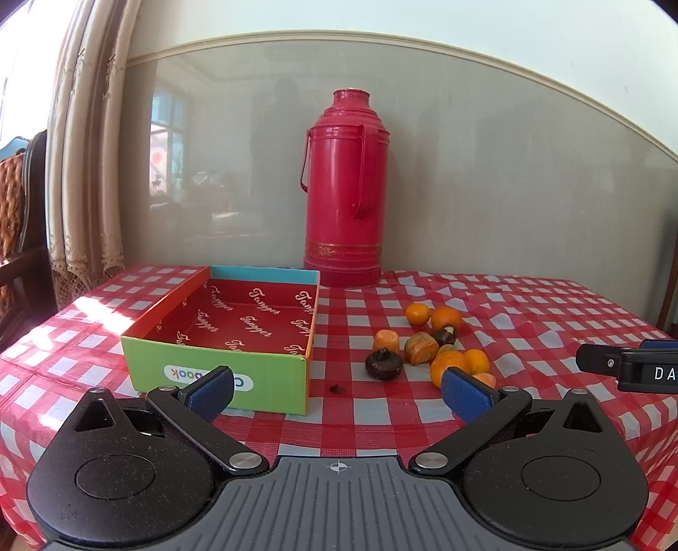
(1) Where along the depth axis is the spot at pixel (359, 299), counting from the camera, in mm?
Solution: 519 mm
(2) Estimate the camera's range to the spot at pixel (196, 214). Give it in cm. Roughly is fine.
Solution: 67 cm
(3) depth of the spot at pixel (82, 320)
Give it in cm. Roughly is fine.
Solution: 35 cm
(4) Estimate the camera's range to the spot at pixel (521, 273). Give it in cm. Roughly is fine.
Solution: 73 cm
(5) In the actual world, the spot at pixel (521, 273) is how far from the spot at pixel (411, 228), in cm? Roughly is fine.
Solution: 33 cm
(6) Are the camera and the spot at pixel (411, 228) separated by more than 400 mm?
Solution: Yes
